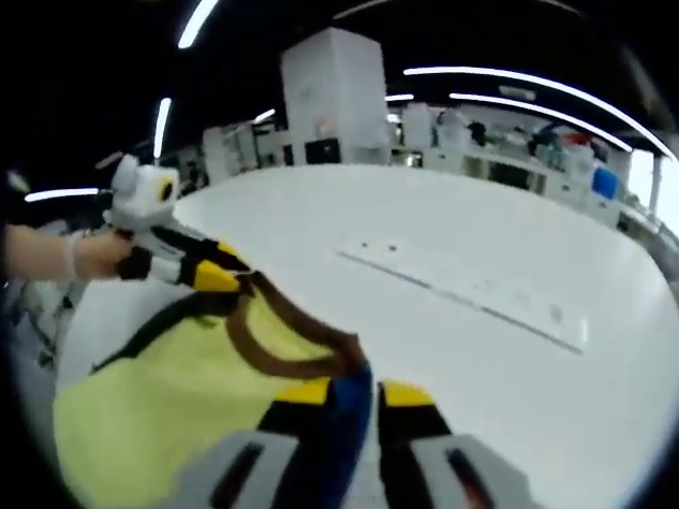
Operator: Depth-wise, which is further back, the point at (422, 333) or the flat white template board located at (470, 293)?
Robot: The flat white template board located at (470, 293)
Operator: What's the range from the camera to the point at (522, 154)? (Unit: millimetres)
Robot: 2343 mm
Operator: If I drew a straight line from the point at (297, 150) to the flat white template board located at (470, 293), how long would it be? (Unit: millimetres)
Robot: 3140 mm
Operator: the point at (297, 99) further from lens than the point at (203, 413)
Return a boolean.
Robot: True
